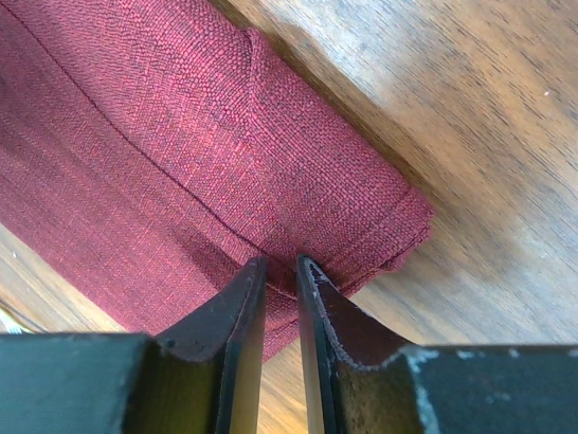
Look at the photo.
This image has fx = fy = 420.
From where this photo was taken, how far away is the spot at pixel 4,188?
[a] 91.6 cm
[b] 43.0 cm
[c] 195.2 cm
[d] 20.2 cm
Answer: [d]
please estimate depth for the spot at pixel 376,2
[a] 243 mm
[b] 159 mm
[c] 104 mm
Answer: [c]
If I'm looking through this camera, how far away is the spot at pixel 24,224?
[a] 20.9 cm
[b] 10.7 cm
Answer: [a]
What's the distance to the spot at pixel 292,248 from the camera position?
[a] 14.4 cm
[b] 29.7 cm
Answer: [a]
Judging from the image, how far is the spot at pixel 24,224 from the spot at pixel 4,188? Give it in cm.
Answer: 2.0 cm.
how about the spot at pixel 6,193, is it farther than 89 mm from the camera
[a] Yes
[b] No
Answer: [a]
